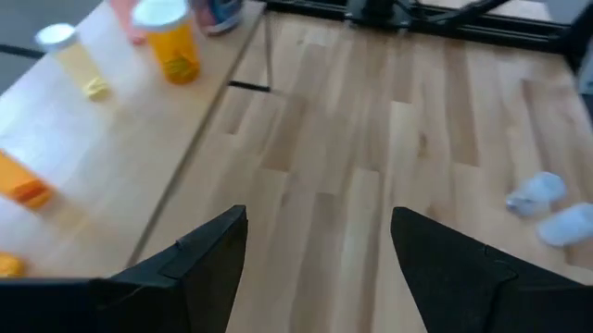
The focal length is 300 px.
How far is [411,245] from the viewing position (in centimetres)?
9.2

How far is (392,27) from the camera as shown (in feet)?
1.906

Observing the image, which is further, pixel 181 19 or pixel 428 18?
pixel 428 18

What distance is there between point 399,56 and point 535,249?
0.375m

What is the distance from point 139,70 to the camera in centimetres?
30.6

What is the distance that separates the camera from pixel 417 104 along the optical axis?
19.31 inches

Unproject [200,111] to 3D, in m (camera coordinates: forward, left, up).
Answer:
(0.279, 0.091, 0.054)

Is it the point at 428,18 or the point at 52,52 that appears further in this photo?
the point at 428,18

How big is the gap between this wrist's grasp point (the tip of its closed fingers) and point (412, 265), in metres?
0.033

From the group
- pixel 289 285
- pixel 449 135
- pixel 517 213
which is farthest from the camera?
pixel 449 135

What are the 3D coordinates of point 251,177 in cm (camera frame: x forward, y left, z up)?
(41.3, 6.4, -1.1)

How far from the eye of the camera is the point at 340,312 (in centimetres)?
32.8

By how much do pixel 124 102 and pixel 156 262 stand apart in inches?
10.62

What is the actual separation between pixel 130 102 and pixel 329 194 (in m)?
0.253

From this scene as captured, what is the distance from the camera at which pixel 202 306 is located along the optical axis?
6.7 cm

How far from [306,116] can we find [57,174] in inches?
12.77

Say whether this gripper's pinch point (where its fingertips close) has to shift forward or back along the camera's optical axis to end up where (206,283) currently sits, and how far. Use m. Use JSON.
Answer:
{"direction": "back", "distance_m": 0.042}

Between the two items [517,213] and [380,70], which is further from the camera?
[380,70]

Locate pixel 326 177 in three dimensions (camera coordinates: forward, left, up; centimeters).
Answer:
(41.6, -3.9, -1.1)

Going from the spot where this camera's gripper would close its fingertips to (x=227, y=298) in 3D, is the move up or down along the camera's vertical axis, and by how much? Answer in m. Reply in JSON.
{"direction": "down", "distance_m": 0.017}

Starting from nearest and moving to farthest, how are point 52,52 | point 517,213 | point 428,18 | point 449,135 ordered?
point 52,52, point 517,213, point 449,135, point 428,18

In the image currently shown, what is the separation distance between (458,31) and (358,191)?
1.357ft

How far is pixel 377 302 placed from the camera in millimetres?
333

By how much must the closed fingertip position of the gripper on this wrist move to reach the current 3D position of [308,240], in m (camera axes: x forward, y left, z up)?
(0.259, -0.002, -0.069)

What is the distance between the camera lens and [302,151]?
438 mm

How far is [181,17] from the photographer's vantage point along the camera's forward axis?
0.248 meters

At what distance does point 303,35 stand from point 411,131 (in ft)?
0.948
